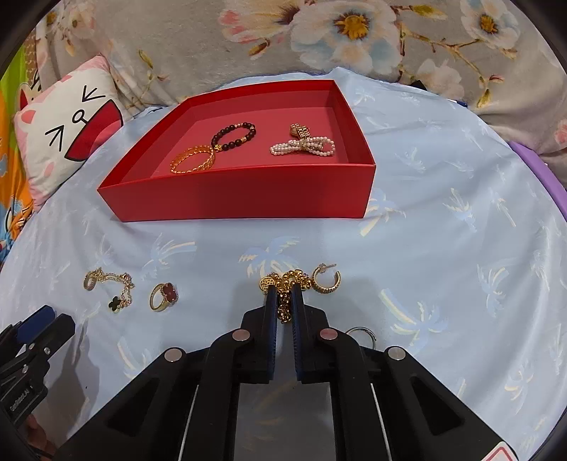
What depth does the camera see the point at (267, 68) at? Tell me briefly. Maybe 375 millimetres.
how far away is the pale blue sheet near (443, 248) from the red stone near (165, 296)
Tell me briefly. Around 202 millimetres.
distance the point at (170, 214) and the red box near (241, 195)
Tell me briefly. Close to 73 millimetres.
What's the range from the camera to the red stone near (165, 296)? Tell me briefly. Around 125 millimetres.
